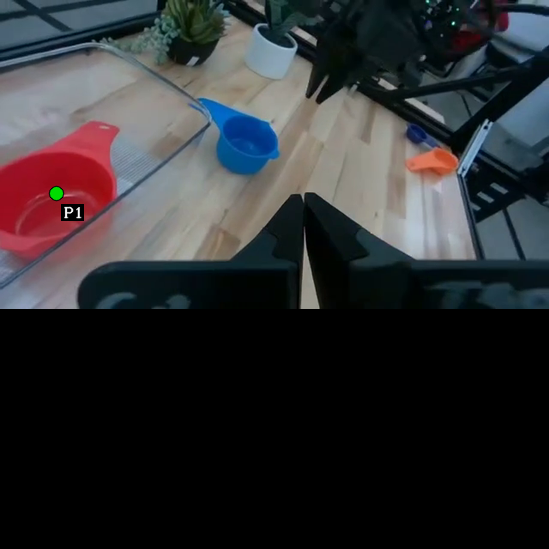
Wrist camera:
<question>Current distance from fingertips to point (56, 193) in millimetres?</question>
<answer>268 millimeters.</answer>
